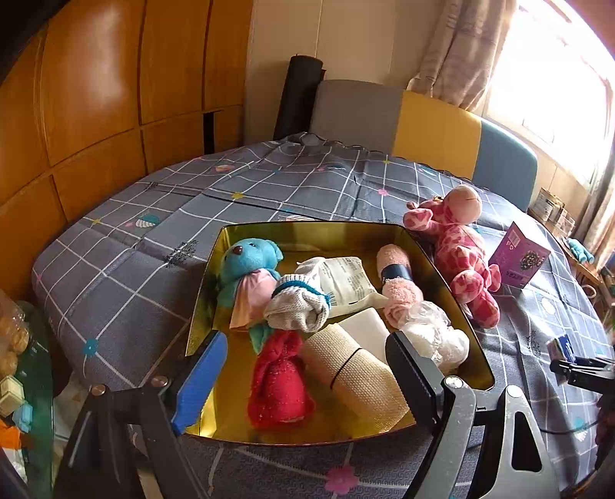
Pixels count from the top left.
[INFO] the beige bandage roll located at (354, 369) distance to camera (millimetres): 171
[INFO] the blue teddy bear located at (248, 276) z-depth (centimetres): 25
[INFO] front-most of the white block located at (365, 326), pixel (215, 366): pixel (215, 366)
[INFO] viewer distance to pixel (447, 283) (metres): 0.28
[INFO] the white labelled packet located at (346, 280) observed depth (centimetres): 27
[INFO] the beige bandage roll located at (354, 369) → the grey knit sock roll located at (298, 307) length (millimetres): 67
